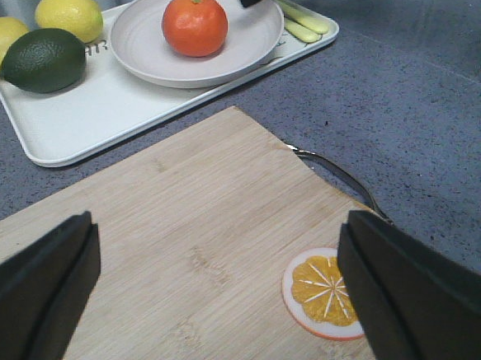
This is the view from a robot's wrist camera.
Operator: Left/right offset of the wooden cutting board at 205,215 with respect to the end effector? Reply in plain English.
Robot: It's 0.6 cm left.
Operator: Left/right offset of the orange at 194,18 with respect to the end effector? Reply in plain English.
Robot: It's 1.9 cm left.
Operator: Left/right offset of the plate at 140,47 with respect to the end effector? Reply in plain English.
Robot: It's 8.9 cm left.
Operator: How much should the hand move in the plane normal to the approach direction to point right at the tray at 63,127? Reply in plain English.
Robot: It's 14.5 cm left and 5.1 cm down.
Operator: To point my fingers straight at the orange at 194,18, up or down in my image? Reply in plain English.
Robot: Up, toward the orange at 194,18.
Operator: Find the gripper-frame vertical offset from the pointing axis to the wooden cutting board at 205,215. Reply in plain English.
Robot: The gripper should go 7.9 cm down.
